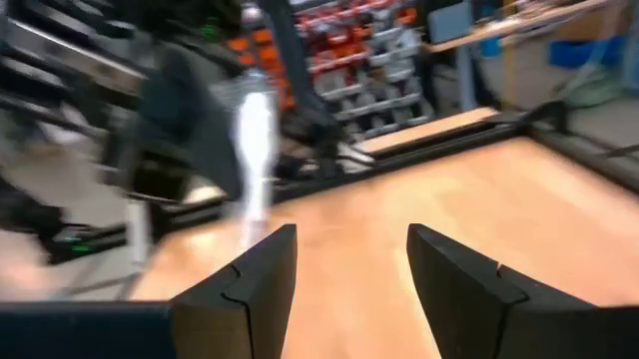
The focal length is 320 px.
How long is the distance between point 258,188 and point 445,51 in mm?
2197

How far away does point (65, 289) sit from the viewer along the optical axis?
593 mm

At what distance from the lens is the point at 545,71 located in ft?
10.136

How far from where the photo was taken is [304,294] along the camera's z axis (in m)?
0.411

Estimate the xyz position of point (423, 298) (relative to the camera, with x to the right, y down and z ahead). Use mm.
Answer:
(30, 34, 93)

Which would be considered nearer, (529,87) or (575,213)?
(575,213)

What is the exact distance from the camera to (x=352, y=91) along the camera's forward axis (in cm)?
218.1

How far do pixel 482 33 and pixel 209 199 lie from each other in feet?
6.370

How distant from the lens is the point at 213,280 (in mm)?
65

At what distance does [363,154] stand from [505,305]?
0.595 metres

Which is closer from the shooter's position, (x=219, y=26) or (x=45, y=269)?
(x=219, y=26)

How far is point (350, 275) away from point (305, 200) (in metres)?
0.232

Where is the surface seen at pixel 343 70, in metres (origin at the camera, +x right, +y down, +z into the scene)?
(0.154, -0.746, 2.162)

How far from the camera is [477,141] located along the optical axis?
605mm

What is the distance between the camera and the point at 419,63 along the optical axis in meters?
2.091

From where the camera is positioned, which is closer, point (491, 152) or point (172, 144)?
point (172, 144)

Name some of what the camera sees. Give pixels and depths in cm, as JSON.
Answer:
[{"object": "brush", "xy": [254, 140], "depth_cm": 14.6}]

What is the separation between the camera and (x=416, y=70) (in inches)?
83.13
